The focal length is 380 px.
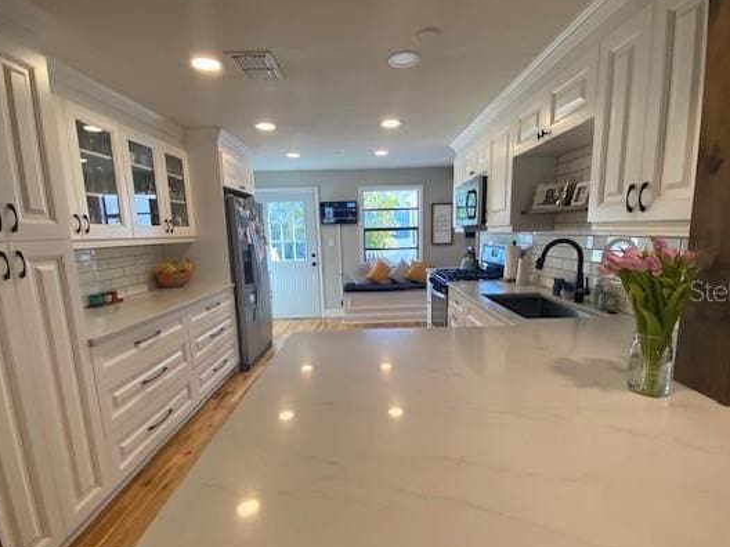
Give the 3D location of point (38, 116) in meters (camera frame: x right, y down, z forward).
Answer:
(-1.29, -0.62, 1.59)

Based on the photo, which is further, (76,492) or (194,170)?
(194,170)

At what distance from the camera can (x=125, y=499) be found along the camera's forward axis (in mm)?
1986

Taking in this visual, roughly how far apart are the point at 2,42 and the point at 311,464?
1.85 m

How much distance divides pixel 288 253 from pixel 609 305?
4.69 meters

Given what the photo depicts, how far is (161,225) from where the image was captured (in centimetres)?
299

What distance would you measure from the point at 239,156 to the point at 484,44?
2844 mm

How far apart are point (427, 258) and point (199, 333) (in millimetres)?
3780

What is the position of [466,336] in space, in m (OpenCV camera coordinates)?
(0.39, 0.24, 1.44)

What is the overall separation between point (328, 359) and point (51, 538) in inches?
56.7

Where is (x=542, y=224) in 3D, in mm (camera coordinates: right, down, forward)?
(1246, -337, 2660)

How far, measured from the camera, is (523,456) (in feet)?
2.21

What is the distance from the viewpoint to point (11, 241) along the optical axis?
1.43 m

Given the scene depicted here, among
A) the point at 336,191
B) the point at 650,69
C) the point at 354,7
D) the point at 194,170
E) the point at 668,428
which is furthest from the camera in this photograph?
the point at 336,191

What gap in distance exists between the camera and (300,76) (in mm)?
2243

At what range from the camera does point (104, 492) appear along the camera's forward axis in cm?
186

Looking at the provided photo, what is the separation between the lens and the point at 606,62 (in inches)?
62.1

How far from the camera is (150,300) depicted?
2819 mm

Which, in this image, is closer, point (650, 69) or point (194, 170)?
point (650, 69)

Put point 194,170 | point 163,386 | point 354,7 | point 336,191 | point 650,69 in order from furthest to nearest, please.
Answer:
1. point 336,191
2. point 194,170
3. point 163,386
4. point 354,7
5. point 650,69

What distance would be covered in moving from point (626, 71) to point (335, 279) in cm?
483

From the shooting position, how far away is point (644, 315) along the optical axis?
2.87 ft

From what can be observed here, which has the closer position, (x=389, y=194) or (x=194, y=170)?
(x=194, y=170)
